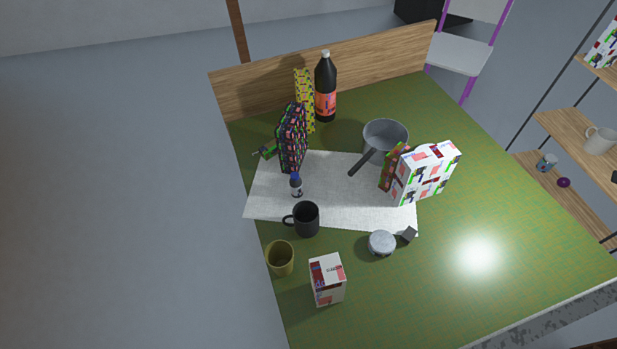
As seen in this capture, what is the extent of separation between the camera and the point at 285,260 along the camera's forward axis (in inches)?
37.78

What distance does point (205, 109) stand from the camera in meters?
2.63

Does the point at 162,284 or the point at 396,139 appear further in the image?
the point at 162,284

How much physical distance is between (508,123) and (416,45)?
1439mm

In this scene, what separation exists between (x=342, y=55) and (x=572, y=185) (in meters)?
1.83

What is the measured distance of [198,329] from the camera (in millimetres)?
1582

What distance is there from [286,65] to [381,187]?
0.64m

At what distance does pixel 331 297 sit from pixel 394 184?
16.89 inches

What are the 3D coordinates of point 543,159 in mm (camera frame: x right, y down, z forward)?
(1266, -80, 1640)

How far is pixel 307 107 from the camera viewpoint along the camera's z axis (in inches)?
46.47

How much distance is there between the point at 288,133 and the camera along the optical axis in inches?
38.70

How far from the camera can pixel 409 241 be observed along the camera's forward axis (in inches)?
37.45

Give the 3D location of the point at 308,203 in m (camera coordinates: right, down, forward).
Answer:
(-0.001, 0.095, 0.984)

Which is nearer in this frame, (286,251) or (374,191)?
(286,251)

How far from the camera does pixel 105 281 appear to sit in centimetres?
175.7

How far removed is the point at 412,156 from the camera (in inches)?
36.33

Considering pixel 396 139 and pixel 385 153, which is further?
pixel 396 139
